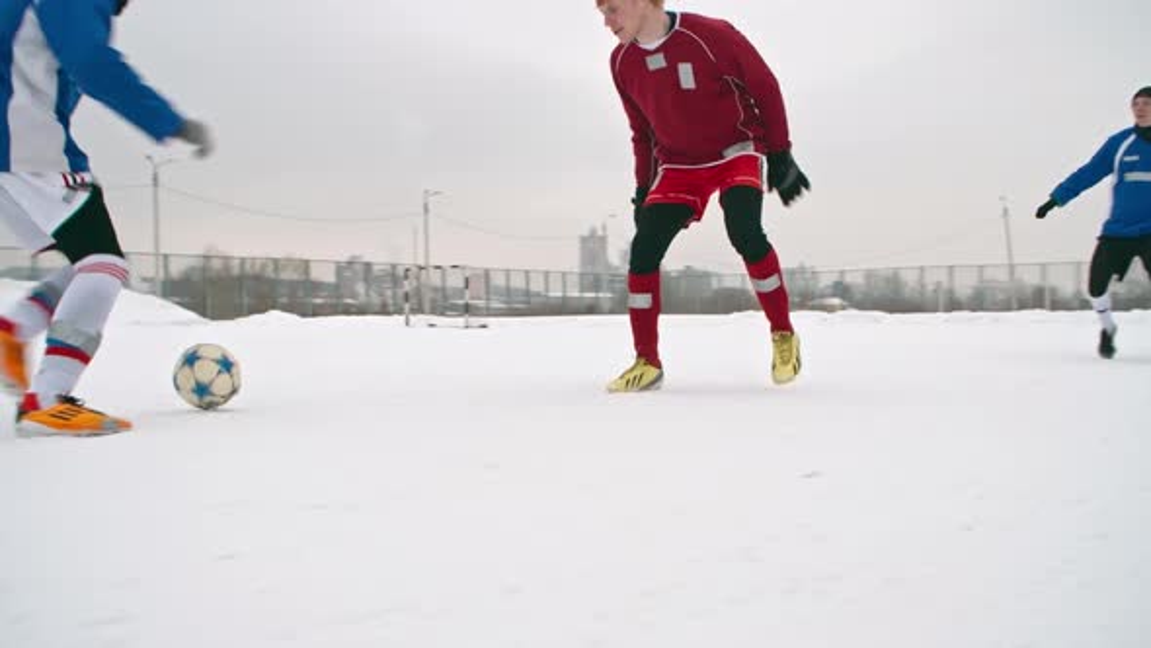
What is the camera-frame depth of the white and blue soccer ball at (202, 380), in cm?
329.0
